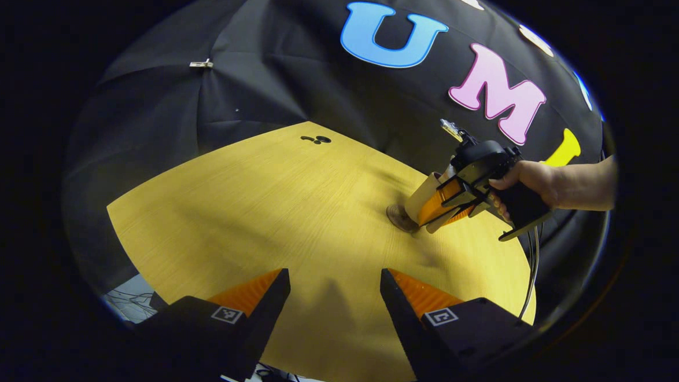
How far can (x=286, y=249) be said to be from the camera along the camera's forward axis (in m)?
0.234

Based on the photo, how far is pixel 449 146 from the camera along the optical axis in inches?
22.09

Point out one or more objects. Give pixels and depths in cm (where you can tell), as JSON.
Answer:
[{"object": "pale cup", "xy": [418, 194], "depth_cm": 33.9}, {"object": "cable", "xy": [532, 279]}, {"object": "yellow wooden table", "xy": [257, 221], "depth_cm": 25.3}, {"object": "round cork coaster", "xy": [397, 217], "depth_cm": 38.5}]

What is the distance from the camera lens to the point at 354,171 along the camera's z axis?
501mm

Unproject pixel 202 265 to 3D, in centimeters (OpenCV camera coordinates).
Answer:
(-16.6, 10.3, 16.2)

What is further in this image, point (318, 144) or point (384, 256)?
point (318, 144)

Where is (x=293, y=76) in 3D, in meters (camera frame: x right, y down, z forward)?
(-0.172, -0.492, 0.559)

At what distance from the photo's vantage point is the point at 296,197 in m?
0.331

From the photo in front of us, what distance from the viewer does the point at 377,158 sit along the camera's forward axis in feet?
2.130

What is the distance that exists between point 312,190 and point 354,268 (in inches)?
7.50

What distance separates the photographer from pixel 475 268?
314 mm

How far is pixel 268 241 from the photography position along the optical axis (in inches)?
9.22

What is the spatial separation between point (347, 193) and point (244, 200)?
214 millimetres

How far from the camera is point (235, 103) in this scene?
548 millimetres

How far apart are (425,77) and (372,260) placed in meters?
0.597

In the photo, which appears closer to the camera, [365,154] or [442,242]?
[442,242]

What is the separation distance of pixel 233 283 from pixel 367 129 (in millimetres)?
658

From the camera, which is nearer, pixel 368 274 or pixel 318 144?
pixel 368 274
